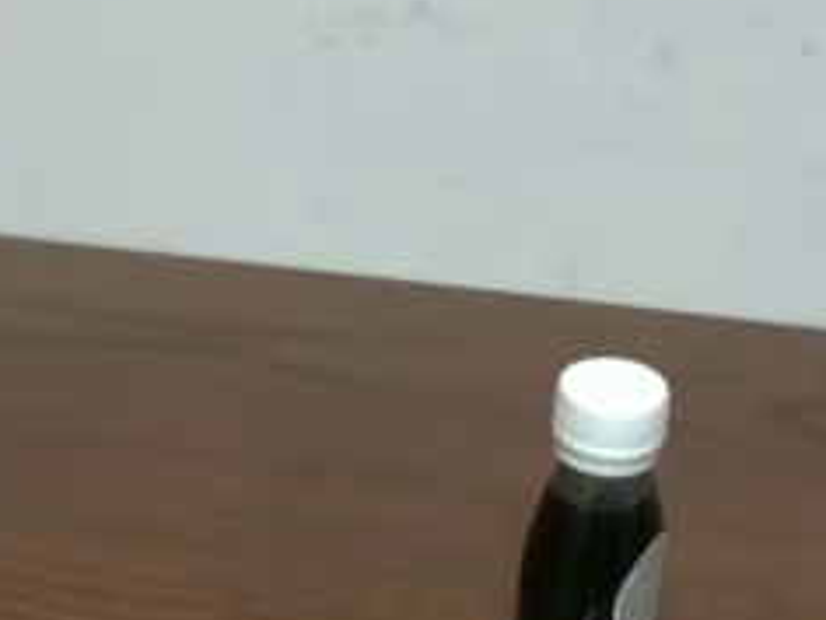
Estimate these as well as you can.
**Question:** which way must the bottle travel sideways to end up centred in the photo?
**Answer:** Left.

**Question:** Is the white cap at 610,411 less than 3 inches wide from edge to edge? Answer yes or no.
**Answer:** Yes.

**Question:** The location of the bottle at 593,551: how do I move the white cap at 610,411 there, using the camera's left/right, up/down and forward/back?
**Answer:** 0.1 inches left, 1.5 inches down, 0.7 inches forward.

